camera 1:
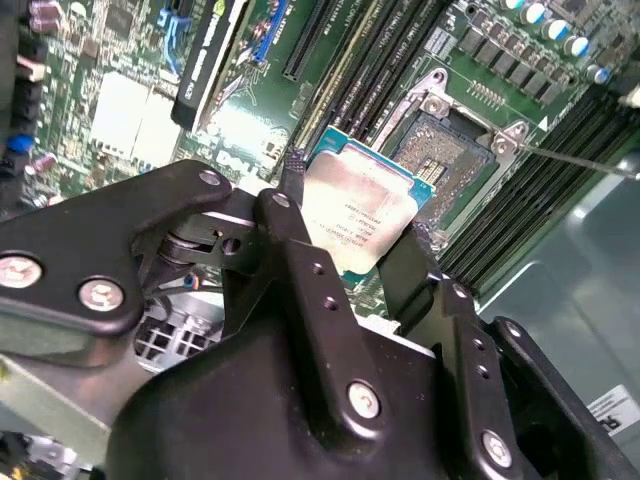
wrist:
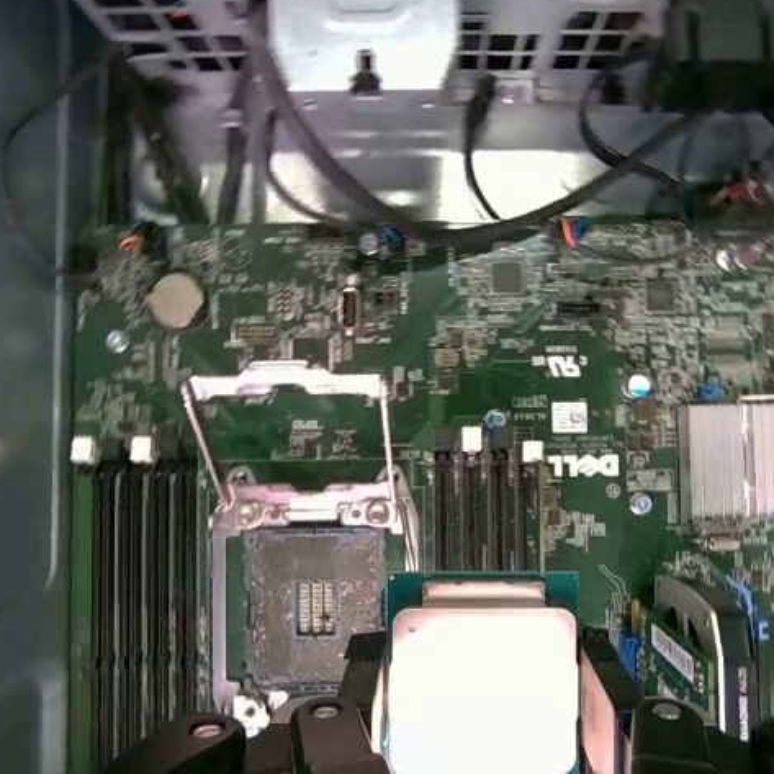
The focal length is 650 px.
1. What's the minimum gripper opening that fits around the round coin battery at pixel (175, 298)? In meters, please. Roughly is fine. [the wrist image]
0.02 m
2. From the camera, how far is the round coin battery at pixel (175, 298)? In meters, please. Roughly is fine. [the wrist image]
Depth: 0.24 m.
